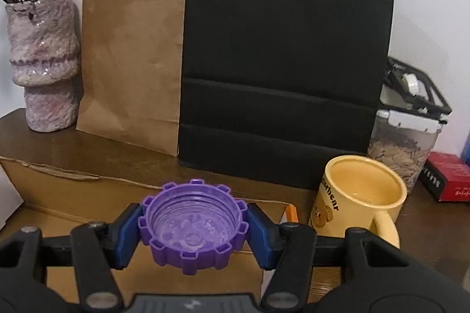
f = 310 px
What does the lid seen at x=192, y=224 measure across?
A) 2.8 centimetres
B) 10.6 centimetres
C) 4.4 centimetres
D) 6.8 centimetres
C)
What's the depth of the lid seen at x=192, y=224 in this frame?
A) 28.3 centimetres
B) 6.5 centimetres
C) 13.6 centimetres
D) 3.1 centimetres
C)
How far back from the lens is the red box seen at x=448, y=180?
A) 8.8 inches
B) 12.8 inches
B)
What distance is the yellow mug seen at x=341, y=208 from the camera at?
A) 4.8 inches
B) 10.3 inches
B)
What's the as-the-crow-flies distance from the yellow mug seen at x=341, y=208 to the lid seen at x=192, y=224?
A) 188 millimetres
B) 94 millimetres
A)
